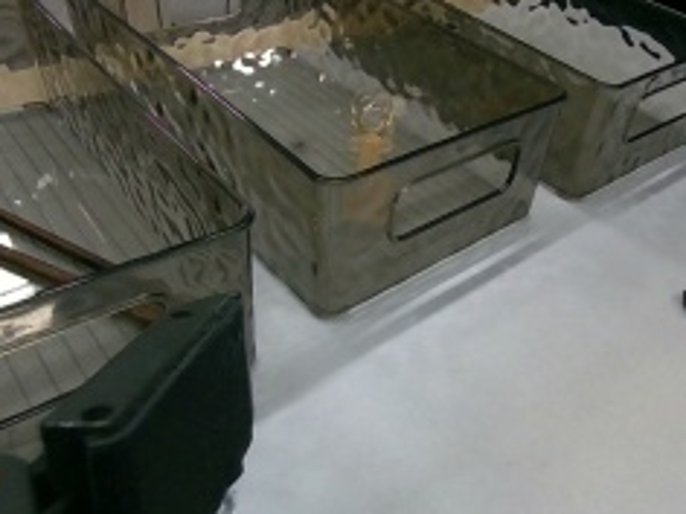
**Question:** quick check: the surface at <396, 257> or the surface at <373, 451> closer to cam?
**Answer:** the surface at <373, 451>

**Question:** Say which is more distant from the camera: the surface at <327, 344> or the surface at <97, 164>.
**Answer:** the surface at <97, 164>

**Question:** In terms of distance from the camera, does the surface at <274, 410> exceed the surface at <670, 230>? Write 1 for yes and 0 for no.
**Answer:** 0

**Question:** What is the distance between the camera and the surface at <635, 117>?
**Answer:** 35.5 cm

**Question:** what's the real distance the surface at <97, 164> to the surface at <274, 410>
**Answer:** 19.4 cm

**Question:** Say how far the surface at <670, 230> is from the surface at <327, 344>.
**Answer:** 22.0 cm

